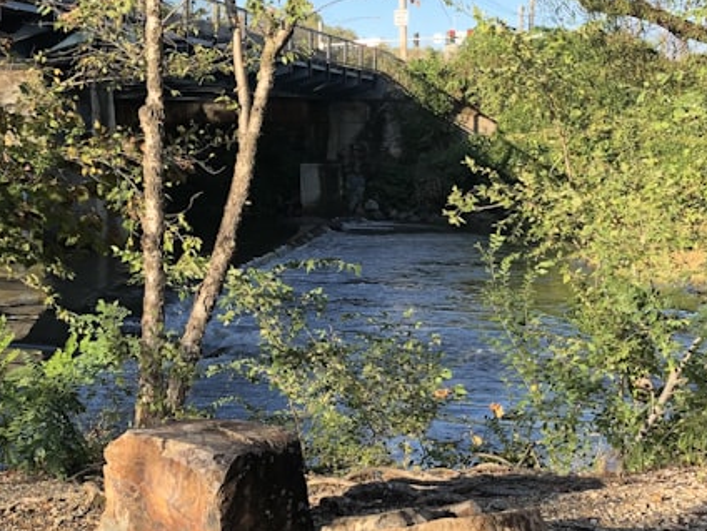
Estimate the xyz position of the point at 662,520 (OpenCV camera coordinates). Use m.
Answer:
(1.36, 1.12, 5.14)

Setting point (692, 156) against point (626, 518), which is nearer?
point (626, 518)

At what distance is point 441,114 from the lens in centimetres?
4016

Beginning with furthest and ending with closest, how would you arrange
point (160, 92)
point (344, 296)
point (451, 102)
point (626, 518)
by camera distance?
point (451, 102)
point (344, 296)
point (160, 92)
point (626, 518)

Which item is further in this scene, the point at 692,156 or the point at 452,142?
the point at 452,142

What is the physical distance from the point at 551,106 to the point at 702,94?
352 cm

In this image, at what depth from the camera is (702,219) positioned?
286 inches

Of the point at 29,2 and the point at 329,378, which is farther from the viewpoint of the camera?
the point at 29,2

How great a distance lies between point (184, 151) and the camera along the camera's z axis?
6.90m

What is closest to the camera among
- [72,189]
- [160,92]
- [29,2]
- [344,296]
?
[160,92]

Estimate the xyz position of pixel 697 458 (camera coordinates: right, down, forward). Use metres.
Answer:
(1.96, 1.10, 6.66)

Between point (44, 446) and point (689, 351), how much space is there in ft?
12.7

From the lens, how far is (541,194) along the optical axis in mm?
9134

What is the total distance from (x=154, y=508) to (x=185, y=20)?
363cm

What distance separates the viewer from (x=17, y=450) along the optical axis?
6277 mm

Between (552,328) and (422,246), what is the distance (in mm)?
23808

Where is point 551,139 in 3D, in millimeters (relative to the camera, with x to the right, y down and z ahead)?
(1778, -1131, 10566)

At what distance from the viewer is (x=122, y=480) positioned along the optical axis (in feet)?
13.7

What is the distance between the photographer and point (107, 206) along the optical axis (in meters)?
7.98

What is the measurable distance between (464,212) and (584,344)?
203 cm

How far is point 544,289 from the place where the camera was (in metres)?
20.2

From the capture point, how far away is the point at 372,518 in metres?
4.15

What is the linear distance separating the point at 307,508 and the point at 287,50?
154 inches
